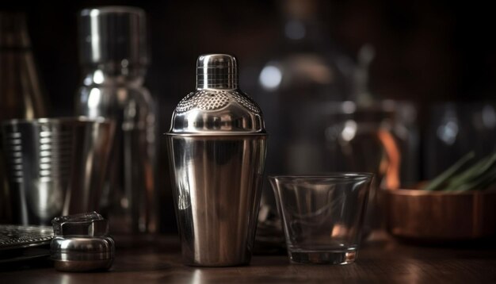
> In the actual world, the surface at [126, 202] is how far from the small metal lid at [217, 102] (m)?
0.31
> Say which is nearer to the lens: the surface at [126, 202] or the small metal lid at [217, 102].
small metal lid at [217, 102]
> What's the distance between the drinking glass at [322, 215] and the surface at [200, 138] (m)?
0.13
